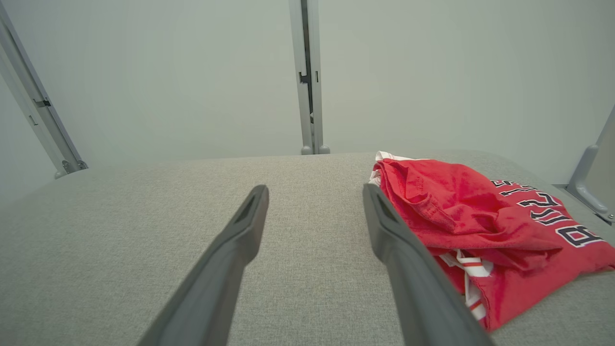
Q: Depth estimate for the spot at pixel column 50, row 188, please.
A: Roughly 49.6 cm.
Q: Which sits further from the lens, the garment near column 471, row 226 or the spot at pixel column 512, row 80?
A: The spot at pixel column 512, row 80.
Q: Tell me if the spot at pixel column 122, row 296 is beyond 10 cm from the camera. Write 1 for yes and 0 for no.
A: 1
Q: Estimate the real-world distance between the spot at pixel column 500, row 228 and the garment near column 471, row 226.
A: Roughly 2.3 cm.
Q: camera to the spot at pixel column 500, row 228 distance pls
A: Roughly 21.0 cm.
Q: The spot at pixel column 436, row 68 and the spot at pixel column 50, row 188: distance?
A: Roughly 107.2 cm.
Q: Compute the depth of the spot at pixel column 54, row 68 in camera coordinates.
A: Roughly 82.0 cm.
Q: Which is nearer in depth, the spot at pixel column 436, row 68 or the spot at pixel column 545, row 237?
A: The spot at pixel column 545, row 237.
